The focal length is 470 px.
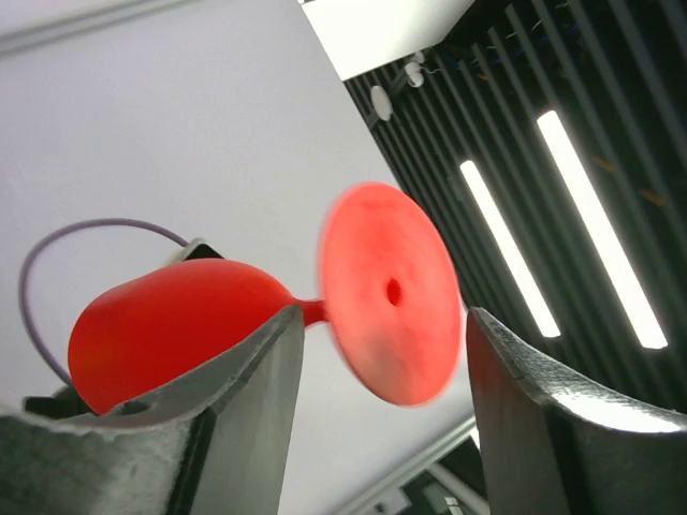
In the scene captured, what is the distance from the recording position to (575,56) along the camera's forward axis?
67.68 inches

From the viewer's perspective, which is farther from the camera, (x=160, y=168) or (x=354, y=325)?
(x=160, y=168)

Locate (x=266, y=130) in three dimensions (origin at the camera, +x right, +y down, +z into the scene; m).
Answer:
(-0.148, -0.250, 0.934)

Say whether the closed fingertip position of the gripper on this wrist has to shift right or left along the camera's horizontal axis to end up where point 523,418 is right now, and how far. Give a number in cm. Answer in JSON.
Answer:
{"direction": "right", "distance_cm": 2.0}

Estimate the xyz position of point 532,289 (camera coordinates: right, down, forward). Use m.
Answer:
(1.136, 0.190, 2.673)

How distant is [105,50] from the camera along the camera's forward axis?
885 millimetres

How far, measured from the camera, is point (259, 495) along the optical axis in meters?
0.099

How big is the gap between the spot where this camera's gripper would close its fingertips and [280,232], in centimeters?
78.5

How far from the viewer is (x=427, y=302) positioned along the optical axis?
16.2cm

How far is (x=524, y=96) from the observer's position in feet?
6.570

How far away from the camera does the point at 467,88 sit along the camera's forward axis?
238.2cm

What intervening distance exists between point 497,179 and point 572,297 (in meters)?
0.768

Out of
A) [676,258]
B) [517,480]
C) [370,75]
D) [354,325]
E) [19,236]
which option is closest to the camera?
[517,480]

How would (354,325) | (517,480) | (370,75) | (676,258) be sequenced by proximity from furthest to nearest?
(370,75) → (676,258) → (354,325) → (517,480)

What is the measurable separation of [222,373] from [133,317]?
0.125 meters

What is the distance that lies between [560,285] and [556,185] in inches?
24.32

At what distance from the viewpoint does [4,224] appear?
82.3 cm

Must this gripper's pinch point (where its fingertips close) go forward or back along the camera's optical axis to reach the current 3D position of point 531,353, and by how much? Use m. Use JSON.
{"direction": "back", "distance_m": 0.050}

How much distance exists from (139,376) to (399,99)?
2974 mm

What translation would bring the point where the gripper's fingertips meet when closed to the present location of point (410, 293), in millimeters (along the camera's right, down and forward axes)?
(9, -7, 9)

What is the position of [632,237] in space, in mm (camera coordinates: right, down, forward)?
(1262, -87, 1895)

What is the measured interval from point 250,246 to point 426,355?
0.781 meters

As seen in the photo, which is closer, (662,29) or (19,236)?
(19,236)

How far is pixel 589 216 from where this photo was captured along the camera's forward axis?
196.4cm

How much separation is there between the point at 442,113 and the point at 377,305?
2.693 m

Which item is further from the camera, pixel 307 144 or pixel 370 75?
pixel 370 75

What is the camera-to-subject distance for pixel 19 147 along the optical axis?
84.0 centimetres
